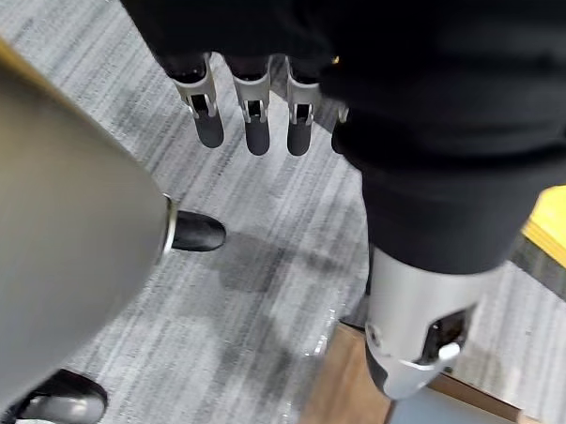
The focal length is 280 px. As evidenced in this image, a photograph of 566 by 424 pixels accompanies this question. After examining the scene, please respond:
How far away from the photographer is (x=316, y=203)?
616mm

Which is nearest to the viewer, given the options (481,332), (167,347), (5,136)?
(5,136)

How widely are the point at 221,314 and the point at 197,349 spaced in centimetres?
7.3

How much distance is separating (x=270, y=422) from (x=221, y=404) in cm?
10.2

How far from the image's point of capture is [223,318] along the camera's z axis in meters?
0.539

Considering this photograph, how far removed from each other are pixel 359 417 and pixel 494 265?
0.578m

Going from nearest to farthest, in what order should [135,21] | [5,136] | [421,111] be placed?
1. [421,111]
2. [135,21]
3. [5,136]

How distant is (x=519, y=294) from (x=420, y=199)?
0.914 meters

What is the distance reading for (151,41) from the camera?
0.082 metres

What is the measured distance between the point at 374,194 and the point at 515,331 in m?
0.907

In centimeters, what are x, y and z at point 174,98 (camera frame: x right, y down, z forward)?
(-20.8, -21.8, 56.1)

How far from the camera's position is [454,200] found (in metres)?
0.060

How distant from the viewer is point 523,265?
0.737m

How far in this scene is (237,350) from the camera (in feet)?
1.763

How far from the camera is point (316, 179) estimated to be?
624 millimetres

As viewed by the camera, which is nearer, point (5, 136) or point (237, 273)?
point (5, 136)

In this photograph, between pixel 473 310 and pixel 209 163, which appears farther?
pixel 209 163

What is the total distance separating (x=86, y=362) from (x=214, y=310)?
0.215 meters

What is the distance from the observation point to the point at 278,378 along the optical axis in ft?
1.782

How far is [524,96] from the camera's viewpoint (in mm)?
49

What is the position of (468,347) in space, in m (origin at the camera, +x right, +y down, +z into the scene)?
(0.433, 0.316, 0.638)

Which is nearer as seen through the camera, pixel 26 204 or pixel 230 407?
pixel 26 204

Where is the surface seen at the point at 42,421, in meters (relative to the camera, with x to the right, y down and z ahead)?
(-0.391, 0.341, 0.457)
